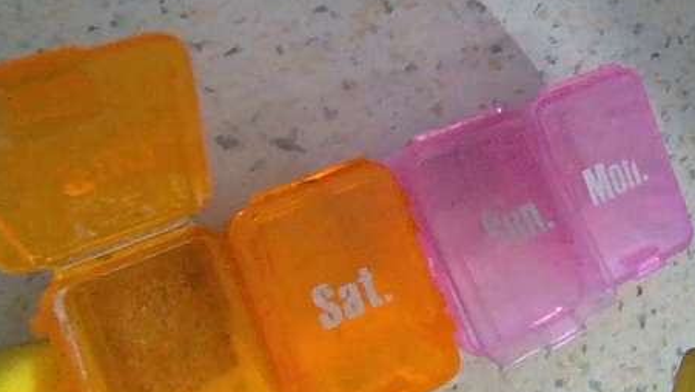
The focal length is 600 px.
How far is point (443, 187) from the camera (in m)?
0.102
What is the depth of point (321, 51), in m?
0.123
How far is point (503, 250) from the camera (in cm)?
10.3
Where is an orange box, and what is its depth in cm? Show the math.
Position in the image: (353, 321)
Edges: (263, 331), (427, 270)
Apparent span = √((427 - 263)² + (331 - 270)²) = 175 px
Actual span ≈ 2.8 cm
Depth = focal length × actual span / apparent span = 600 × 2.8 / 175 = 9.6 cm
